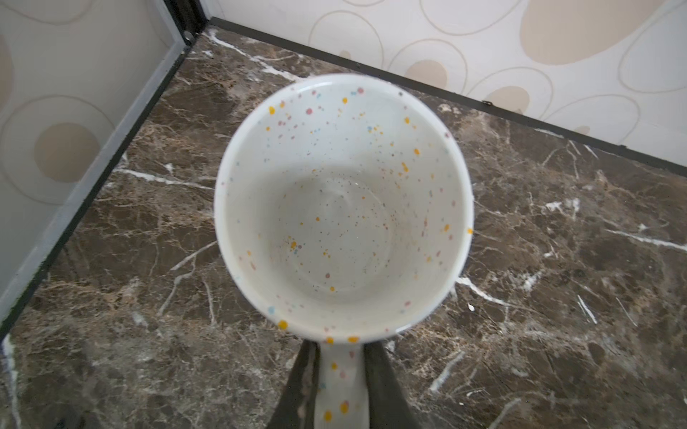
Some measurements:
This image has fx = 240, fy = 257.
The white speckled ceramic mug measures 8.1 cm across.
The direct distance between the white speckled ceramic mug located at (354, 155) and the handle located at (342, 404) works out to 9.3 cm.
